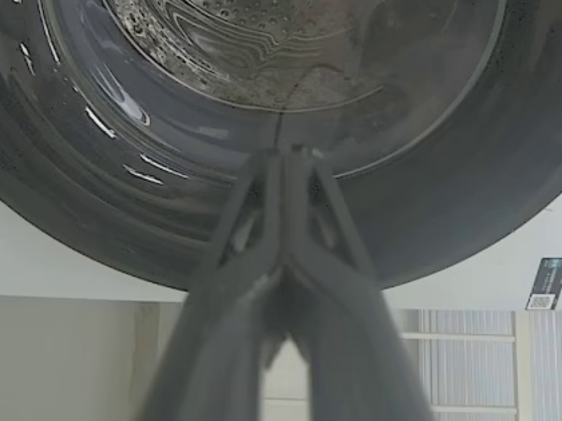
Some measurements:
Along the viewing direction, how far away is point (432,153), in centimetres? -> Approx. 48.0 cm.
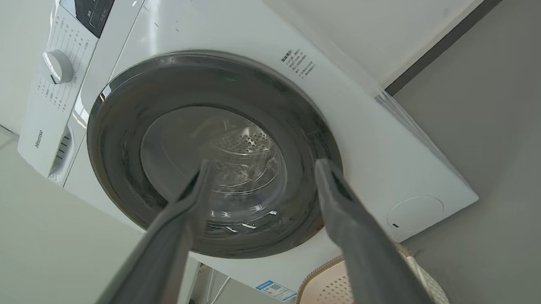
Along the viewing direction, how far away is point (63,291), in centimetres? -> Approx. 95.9 cm.
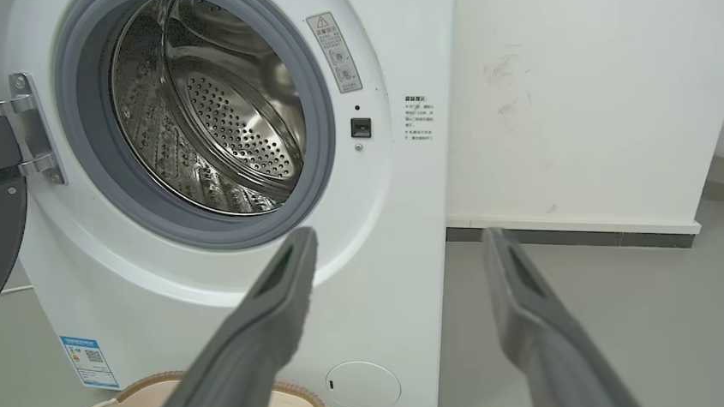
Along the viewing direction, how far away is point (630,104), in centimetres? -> Approx. 93.1 cm.
